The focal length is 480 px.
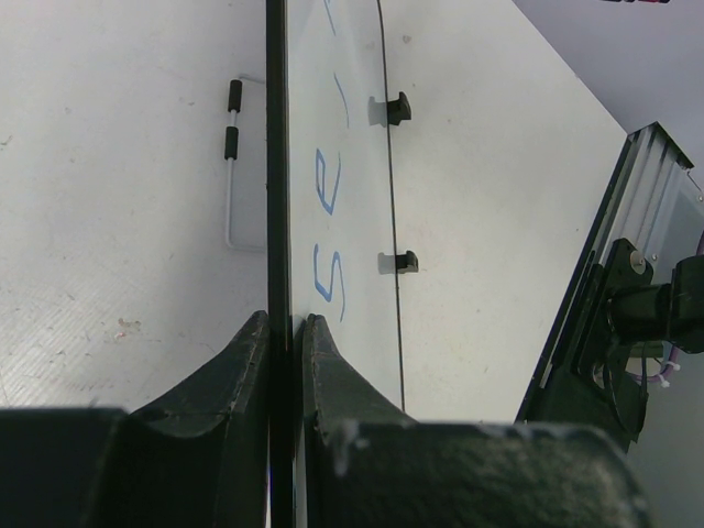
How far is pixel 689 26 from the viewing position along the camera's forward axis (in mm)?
608

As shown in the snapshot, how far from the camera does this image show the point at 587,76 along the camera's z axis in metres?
0.697

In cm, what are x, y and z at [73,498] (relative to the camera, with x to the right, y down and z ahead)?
(-1.8, 1.5, 2.9)

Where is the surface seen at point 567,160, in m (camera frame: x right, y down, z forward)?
(0.259, -0.126, 0.606)

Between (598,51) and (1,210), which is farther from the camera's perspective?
(598,51)

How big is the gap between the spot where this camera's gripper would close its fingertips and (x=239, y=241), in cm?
24.3

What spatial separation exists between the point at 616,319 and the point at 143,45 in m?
0.558

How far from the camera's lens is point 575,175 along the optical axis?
0.610 meters

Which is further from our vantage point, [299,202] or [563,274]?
[563,274]

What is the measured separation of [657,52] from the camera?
64.2cm

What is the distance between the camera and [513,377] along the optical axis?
19.60 inches

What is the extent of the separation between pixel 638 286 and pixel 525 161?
217 millimetres

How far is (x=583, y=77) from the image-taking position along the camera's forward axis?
697 mm

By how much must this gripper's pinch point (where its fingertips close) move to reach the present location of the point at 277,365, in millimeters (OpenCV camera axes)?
(1, 6, -32)

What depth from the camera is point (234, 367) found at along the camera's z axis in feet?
0.312

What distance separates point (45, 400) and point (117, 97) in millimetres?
226

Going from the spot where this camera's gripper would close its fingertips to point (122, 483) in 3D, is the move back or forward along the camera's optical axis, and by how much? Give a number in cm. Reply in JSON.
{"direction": "back", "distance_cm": 11.4}

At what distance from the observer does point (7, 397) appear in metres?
0.280

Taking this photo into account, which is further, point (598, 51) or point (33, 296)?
point (598, 51)

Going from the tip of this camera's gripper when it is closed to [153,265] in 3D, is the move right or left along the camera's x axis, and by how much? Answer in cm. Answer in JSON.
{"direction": "left", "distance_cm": 12.8}

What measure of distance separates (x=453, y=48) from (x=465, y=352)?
33.2cm

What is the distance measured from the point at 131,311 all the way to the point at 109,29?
223mm

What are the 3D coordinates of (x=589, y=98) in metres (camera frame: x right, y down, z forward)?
(0.307, -0.216, 0.653)

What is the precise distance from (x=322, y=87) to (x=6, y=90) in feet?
0.879

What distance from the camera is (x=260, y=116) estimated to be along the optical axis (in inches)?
16.04

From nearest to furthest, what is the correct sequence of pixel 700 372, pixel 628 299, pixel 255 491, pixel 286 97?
pixel 255 491 → pixel 286 97 → pixel 628 299 → pixel 700 372

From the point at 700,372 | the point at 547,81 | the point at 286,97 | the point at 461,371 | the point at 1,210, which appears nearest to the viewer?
the point at 286,97
